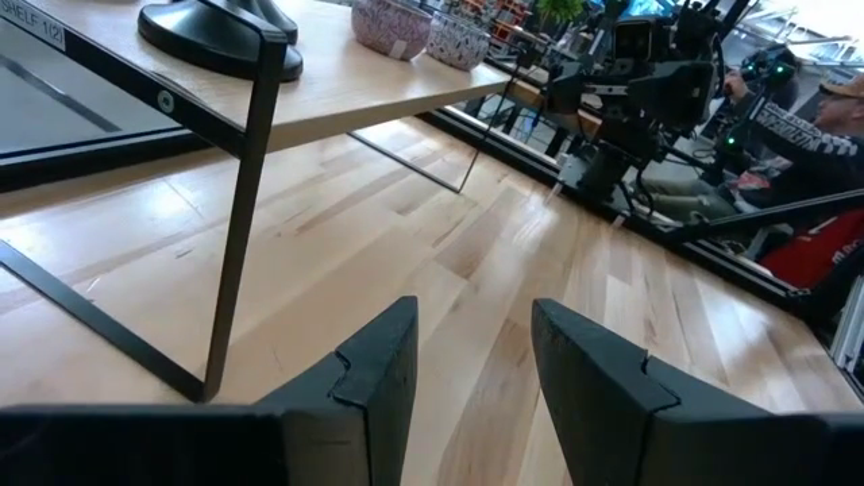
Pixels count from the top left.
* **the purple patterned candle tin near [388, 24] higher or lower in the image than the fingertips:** higher
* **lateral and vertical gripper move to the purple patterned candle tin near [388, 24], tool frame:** 4.6 centimeters to the left and 10.0 centimeters up
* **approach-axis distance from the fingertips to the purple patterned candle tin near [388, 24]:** 26.7 centimeters
